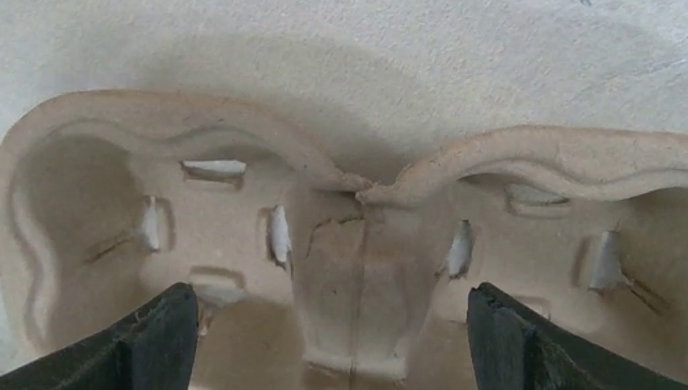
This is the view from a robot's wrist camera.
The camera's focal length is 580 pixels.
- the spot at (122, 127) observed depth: 5.9 inches
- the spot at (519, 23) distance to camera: 6.7 inches
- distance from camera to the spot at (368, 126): 7.3 inches
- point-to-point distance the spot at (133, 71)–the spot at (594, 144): 5.5 inches
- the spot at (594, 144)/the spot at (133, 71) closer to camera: the spot at (594, 144)
